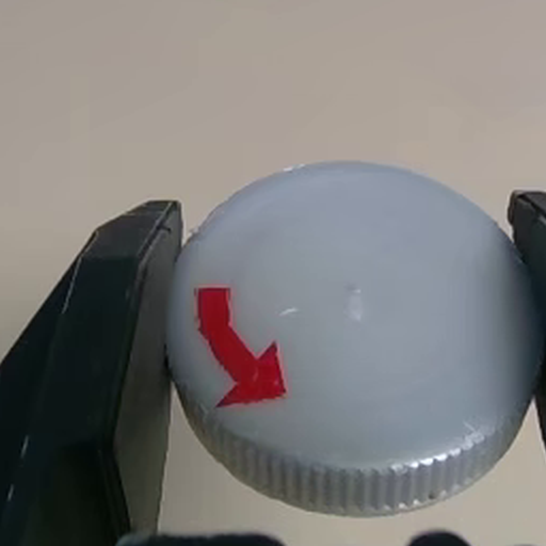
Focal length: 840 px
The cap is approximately 5cm in width.
